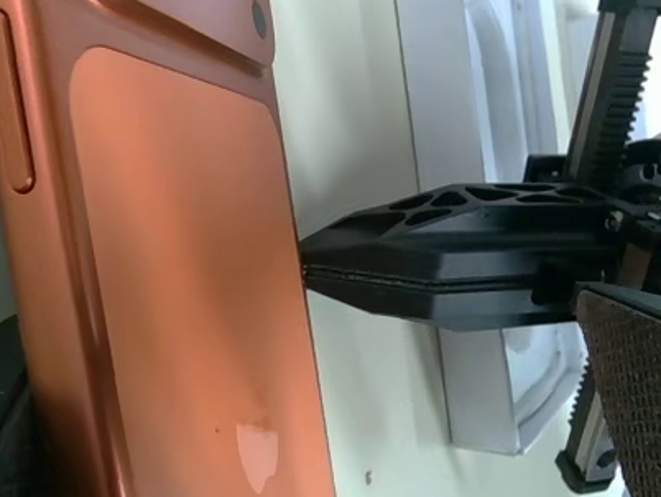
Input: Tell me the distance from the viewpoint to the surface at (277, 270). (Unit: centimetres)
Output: 11.5 centimetres.
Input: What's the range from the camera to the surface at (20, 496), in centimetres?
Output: 6.2 centimetres.
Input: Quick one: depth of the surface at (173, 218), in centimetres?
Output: 8.5 centimetres.
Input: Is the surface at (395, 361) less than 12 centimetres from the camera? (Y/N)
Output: N.
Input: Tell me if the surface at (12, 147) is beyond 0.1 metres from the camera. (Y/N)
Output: N.
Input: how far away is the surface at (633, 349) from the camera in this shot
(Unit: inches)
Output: 3.5 inches.
